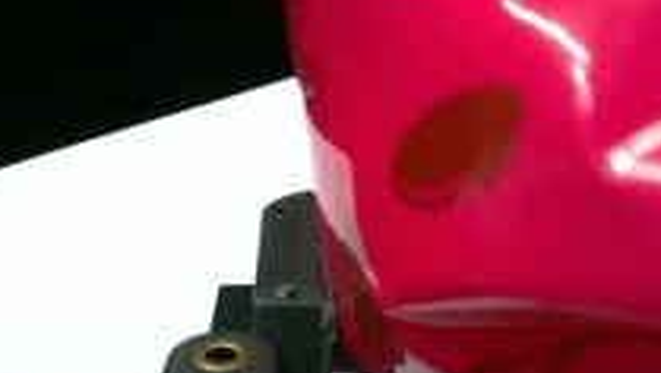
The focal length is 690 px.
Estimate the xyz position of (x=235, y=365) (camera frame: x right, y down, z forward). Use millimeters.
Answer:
(-10, 19, 71)

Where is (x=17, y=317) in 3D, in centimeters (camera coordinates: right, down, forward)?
(-13.0, 5.4, 27.6)

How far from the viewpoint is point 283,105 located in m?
0.42

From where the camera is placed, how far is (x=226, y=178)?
355 millimetres

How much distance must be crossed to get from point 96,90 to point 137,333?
56.5 centimetres

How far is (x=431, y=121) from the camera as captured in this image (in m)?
0.06

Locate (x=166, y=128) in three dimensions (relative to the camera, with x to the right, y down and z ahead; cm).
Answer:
(-9.8, -3.5, 40.5)

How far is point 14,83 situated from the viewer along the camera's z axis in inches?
28.98

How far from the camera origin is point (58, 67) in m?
0.74

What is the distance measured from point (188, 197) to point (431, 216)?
299 mm

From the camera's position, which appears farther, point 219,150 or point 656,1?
point 219,150

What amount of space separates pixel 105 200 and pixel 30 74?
463 millimetres

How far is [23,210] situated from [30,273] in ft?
0.18

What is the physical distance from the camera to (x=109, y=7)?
71.4cm

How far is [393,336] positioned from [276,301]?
2.0 centimetres

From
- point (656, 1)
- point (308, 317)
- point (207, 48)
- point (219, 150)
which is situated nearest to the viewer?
point (656, 1)

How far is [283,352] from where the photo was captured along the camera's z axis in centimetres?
7.8

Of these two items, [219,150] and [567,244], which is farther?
[219,150]

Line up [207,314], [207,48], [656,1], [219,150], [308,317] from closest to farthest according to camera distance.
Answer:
[656,1]
[308,317]
[207,314]
[219,150]
[207,48]

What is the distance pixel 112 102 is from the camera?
2.581 feet

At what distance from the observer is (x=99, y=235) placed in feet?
1.06
